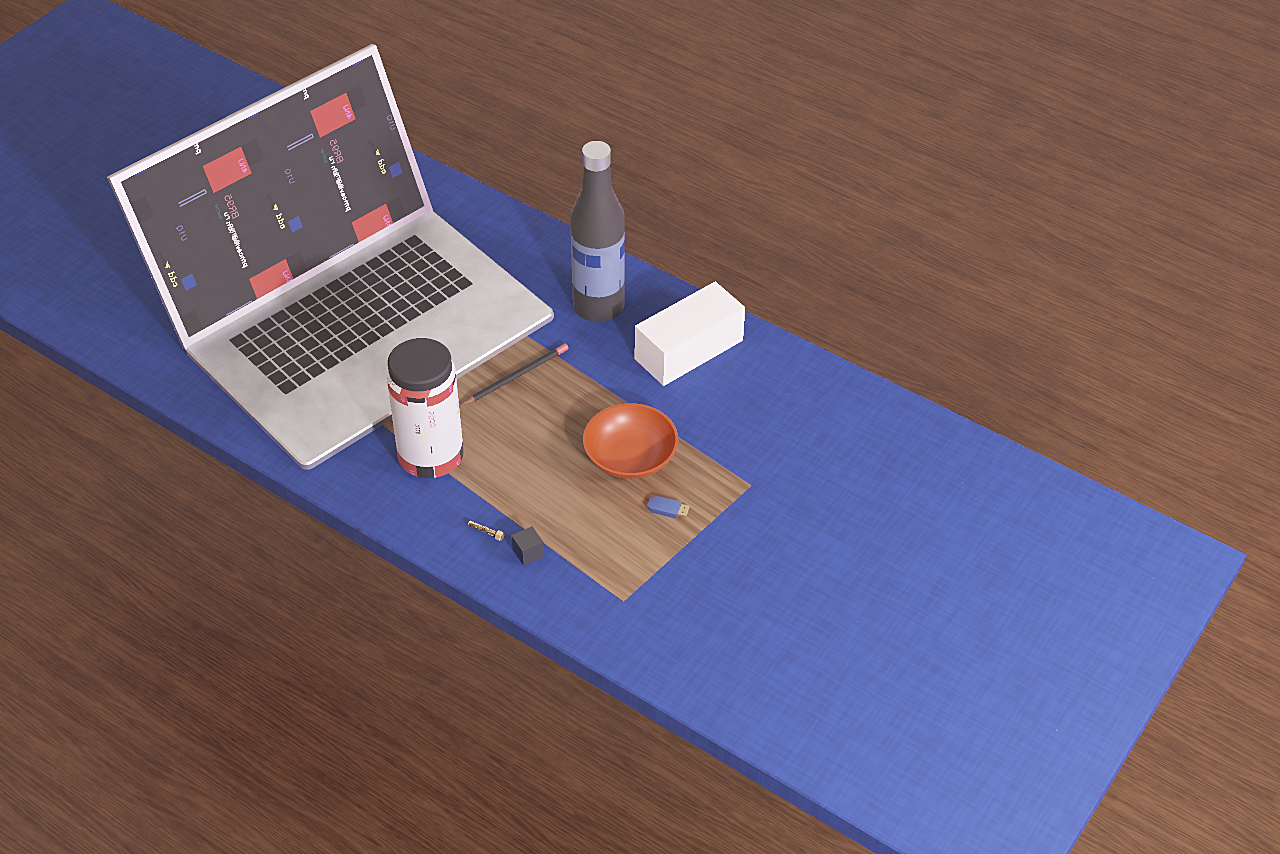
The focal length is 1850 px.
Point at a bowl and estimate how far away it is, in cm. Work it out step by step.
Location: (630, 440)
Edges: (583, 440), (677, 440)
Span in the image = 677 - 583 = 94 px
Physical span ~ 10.1 cm
Distance = focal length * physical span / span in the image = 1850 * 10.1 / 94 = 198.8 cm
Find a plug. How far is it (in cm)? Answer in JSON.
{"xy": [667, 507], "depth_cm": 193.6}
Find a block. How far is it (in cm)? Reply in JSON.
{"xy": [528, 545], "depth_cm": 188.2}
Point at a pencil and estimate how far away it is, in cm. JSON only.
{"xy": [516, 374], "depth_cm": 206.2}
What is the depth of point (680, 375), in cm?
207.1
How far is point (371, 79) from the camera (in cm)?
213.4
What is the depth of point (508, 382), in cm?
206.1
